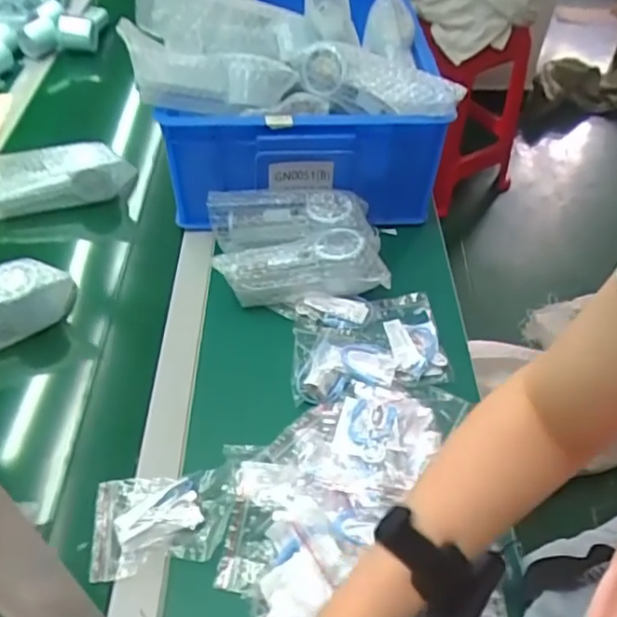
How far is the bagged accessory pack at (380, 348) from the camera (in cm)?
66.2
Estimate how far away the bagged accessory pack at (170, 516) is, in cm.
52.8
